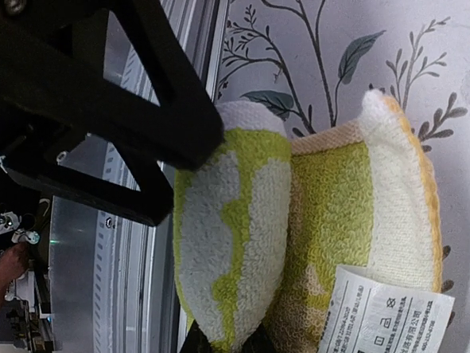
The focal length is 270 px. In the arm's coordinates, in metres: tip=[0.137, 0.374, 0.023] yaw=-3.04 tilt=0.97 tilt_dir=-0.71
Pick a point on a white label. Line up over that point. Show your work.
White label: at (385, 330)
Spot straight below the gripper: (260, 317)
Gap right in the image ≈ 0.056 m
Gap up in the image ≈ 0.004 m
Image right, in the arm's axes = (cos(yaw), sin(yaw)) = (cos(-3.04), sin(-3.04)) = (-0.995, -0.101)
Image up, in the arm's axes = (-sin(yaw), cos(yaw)) = (0.101, -0.995)
Move = gap right × image right + gap up × image up = 0.056 × (-0.995, -0.101) + 0.004 × (0.101, -0.995) = (-0.055, -0.010) m
Target = tip + move = (0.137, 0.374) + (-0.055, -0.010) = (0.082, 0.364) m
Length of the move = √((-0.055)² + (-0.010)²) = 0.056 m
Lined up before moving (within 0.02 m)? 0.056 ≥ 0.02, so no
